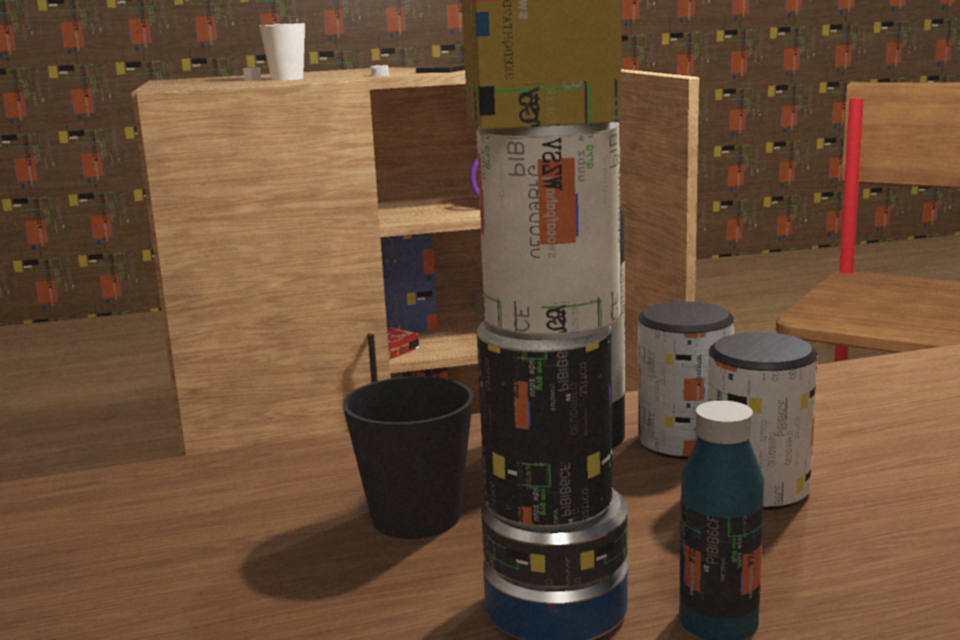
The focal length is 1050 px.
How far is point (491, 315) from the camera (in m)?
0.558
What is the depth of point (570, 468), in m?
0.563
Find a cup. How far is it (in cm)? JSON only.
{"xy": [411, 454], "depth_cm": 68.7}
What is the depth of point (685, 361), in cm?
79.1
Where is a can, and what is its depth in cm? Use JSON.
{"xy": [675, 371], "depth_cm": 79.6}
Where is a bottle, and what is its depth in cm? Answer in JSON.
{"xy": [721, 526], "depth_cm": 56.7}
